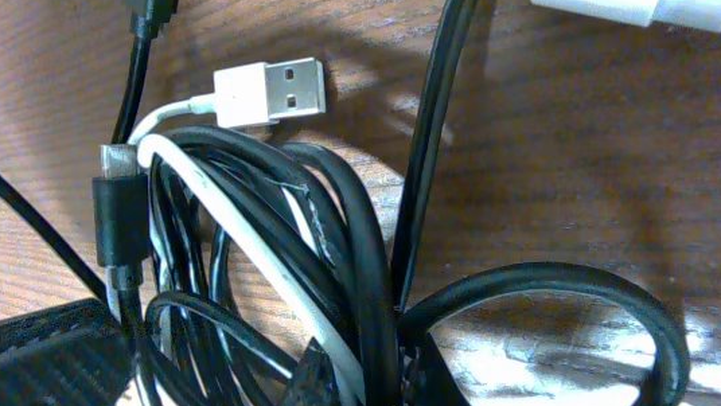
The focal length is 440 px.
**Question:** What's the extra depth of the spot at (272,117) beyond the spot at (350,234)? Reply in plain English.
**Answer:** I'd say 1.0 inches.

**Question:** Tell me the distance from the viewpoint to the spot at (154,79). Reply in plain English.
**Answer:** I'd say 5.0 inches.

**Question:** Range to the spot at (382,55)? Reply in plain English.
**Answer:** 3.5 inches, roughly.

